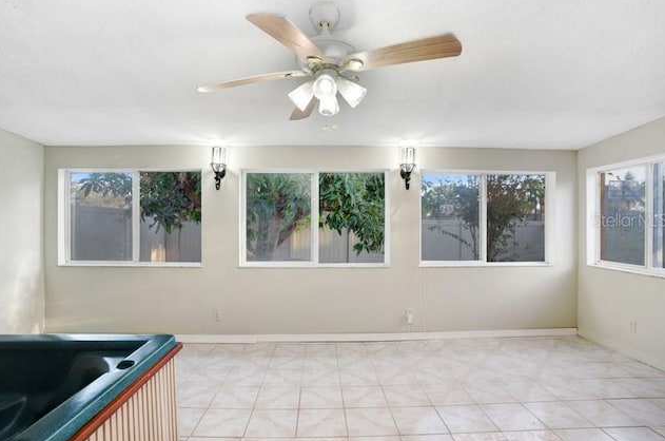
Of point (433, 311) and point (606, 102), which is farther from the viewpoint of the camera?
point (433, 311)

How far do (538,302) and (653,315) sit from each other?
1010 millimetres

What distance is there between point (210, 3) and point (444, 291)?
3460 mm

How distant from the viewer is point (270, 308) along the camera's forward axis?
3696 millimetres

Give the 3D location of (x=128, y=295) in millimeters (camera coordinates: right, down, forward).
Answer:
(-2302, 848, 3684)

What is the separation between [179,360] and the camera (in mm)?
3233

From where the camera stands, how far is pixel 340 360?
3202 mm

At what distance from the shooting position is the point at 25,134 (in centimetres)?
330

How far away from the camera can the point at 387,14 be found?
1.50m

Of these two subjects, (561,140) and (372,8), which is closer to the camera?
(372,8)

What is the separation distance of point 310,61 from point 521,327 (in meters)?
3.86

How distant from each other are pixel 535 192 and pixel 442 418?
298 centimetres

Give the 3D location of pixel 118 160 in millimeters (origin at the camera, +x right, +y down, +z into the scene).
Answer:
(-2445, -681, 3735)

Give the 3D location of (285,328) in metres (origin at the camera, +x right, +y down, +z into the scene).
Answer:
(-0.54, 1.22, 3.70)

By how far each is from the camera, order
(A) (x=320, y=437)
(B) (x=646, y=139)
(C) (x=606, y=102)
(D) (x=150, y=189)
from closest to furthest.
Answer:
(A) (x=320, y=437)
(C) (x=606, y=102)
(B) (x=646, y=139)
(D) (x=150, y=189)

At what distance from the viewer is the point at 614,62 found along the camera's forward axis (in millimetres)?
1914

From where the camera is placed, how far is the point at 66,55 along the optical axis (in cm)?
184

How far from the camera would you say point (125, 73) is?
2.05m

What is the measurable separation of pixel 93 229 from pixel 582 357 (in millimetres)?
5492

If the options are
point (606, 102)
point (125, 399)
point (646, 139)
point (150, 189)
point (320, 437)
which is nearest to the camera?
point (125, 399)

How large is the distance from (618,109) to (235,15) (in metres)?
2.99

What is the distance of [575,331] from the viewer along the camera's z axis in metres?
3.85

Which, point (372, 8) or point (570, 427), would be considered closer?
point (372, 8)
